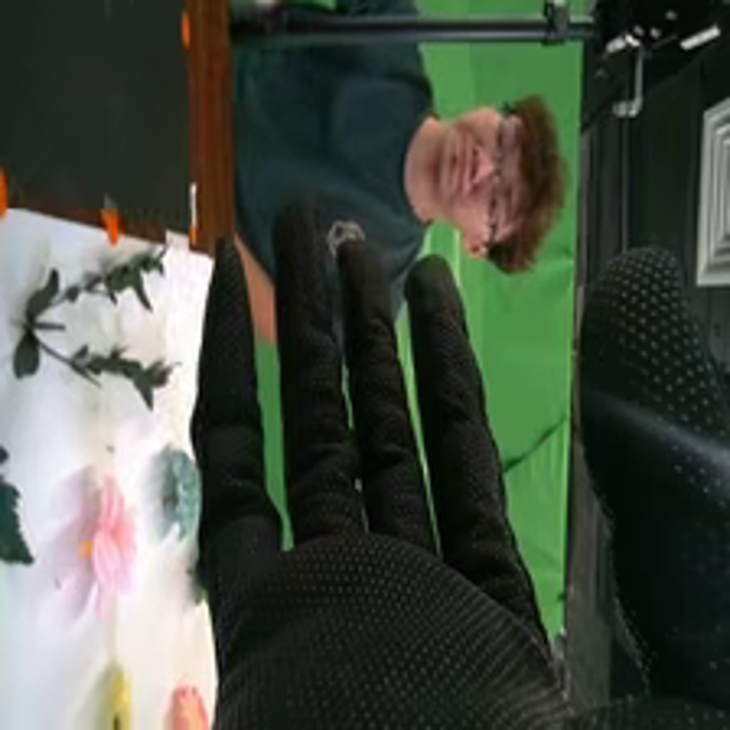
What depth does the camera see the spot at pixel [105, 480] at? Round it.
25 centimeters
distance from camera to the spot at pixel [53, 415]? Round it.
21 centimeters
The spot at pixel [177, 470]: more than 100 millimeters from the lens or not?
yep
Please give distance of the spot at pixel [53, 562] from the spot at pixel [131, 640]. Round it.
9 centimeters
